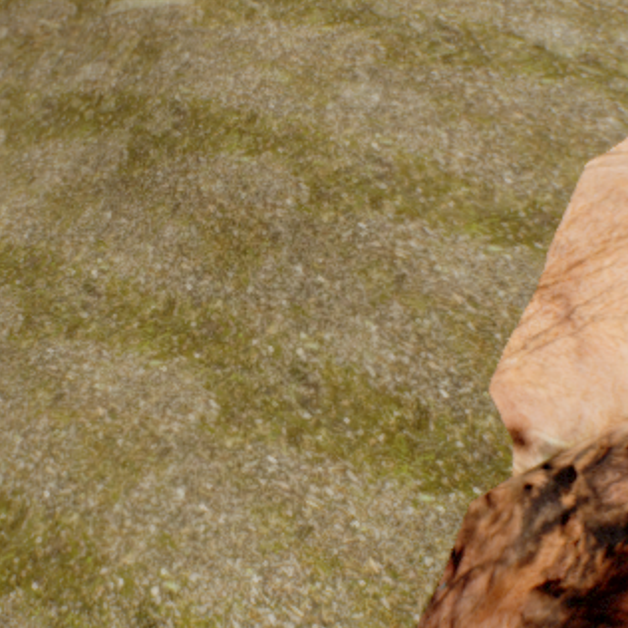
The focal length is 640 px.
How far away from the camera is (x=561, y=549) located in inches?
203

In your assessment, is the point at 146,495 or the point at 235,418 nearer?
the point at 146,495

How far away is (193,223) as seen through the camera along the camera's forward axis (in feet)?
28.1

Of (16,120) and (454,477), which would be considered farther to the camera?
(16,120)

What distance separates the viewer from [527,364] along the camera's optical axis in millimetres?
7010

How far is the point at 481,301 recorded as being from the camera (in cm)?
756

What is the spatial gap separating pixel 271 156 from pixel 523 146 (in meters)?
3.34

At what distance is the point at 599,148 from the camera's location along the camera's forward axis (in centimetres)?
863

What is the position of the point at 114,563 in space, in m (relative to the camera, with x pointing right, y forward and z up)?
(-1.96, 6.03, -2.43)

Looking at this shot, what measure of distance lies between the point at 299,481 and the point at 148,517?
5.17ft

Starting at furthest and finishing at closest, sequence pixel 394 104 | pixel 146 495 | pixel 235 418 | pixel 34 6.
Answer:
1. pixel 34 6
2. pixel 394 104
3. pixel 235 418
4. pixel 146 495

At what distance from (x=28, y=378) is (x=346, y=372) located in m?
3.96

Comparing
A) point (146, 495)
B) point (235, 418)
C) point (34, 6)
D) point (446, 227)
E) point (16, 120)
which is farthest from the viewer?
point (34, 6)

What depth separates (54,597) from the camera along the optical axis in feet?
19.3

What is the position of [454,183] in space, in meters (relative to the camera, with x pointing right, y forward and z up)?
(1.76, 8.42, 1.68)

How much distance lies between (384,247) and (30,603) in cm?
544

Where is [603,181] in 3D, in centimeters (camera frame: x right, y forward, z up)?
(347, 816, 161)

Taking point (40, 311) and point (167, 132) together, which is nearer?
point (40, 311)

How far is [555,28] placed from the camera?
10010mm

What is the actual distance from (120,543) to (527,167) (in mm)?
6681

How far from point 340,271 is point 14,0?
10716 millimetres

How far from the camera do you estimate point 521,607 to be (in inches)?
192

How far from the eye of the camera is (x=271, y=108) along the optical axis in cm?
939
